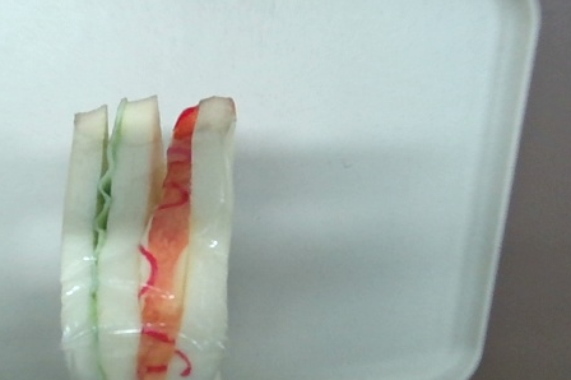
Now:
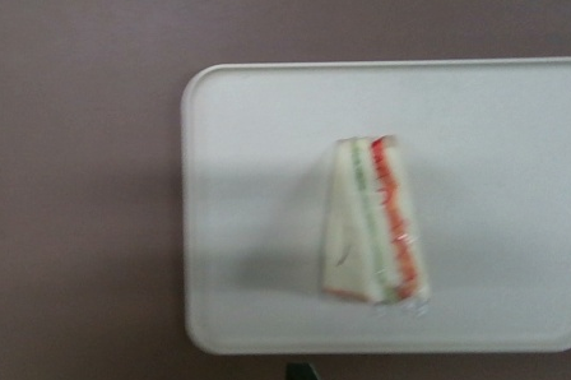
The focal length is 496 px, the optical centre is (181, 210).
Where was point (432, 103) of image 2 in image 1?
[236, 35]
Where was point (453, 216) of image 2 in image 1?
[279, 213]
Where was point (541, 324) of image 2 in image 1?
[409, 362]
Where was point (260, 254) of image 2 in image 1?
out of view
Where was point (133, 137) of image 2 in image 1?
out of view
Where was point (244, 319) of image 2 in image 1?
out of view
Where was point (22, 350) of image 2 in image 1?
out of view
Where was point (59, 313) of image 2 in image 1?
out of view
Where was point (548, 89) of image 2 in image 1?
[405, 17]
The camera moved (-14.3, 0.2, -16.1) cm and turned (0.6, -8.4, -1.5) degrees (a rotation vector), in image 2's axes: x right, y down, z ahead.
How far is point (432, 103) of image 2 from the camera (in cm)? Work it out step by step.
Match in image 1: (236, 35)
Lens distortion: small
Corrected for the turn = (236, 35) rotated by (-0.6, 8.4, 1.5) degrees = (316, 38)
Shift in x = 316 − 432 = -116 px
Pixels from centre = 316 − 181 = 135 px
Depth = (focal length × move right − pixels from centre × move ahead) ÷ shift = (496 × (-14.3) − 135 × (-16.1)) ÷ (-116) = (-7092.8 − (-2173.5)) ÷ (-116) = -4919.3 ÷ (-116) = 42.4 cm
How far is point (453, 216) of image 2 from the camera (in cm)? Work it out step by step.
Match in image 1: (279, 213)
Lens distortion: small
Corrected for the turn = (279, 213) rotated by (-0.6, 8.4, 1.5) degrees = (357, 222)
Shift in x = 357 − 453 = -96 px
Pixels from centre = 357 − 181 = 176 px
Depth = (focal length × move right − pixels from centre × move ahead) ÷ shift = (496 × (-14.3) − 176 × (-16.1)) ÷ (-96) = (-7092.8 − (-2833.6)) ÷ (-96) = -4259.2 ÷ (-96) = 44.4 cm
